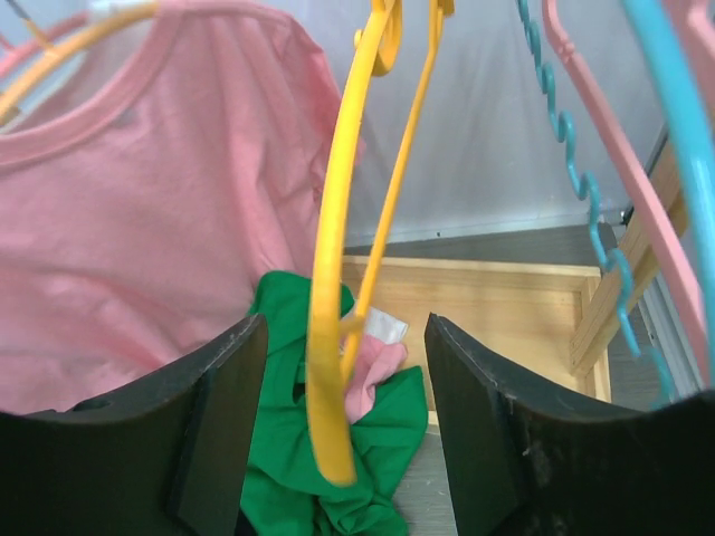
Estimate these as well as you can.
What's the spacing between the jaw tips and the pink shirt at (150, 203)? Round it. -> 26 cm.
Is the green garment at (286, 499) still farther away than 5 cm along the line the tool tip is pointing? (yes/no) -> No.
Compared with the jaws, is the green garment on the left or the right? -> Left.
